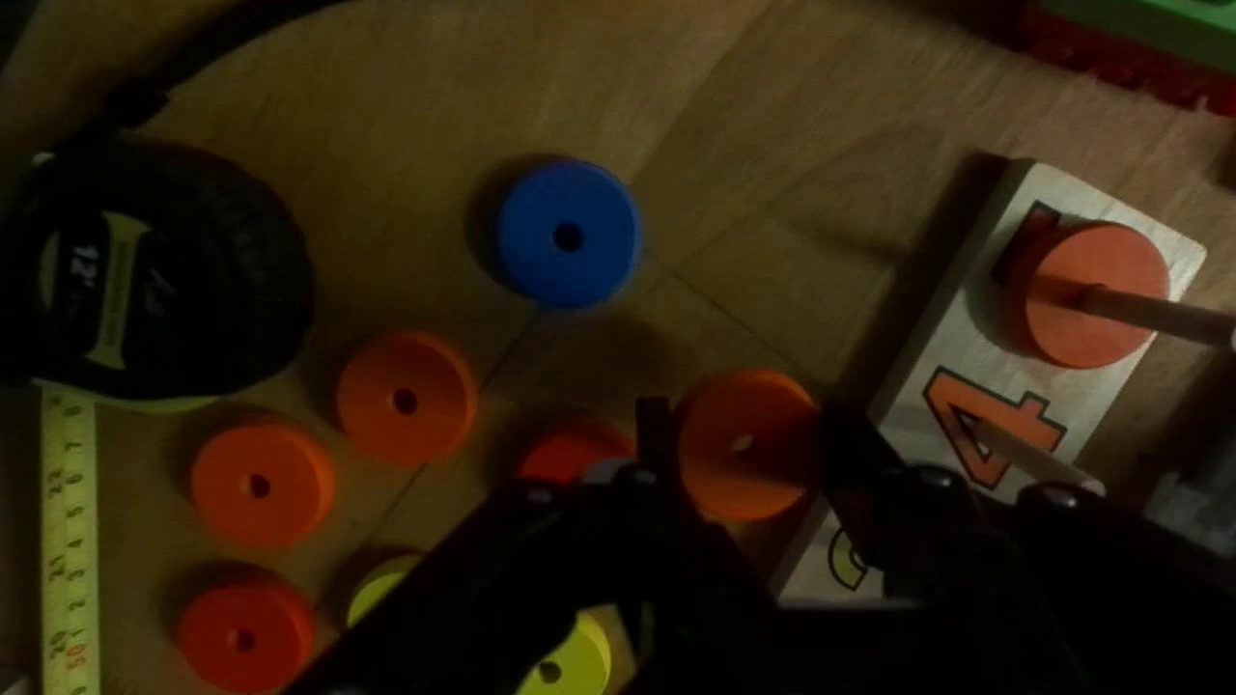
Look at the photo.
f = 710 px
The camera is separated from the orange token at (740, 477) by 6.4 in.
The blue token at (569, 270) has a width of 1.5 in.
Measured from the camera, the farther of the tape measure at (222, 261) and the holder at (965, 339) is the holder.
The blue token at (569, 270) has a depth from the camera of 7.3 in.
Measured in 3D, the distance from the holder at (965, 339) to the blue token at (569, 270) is 4.3 in.
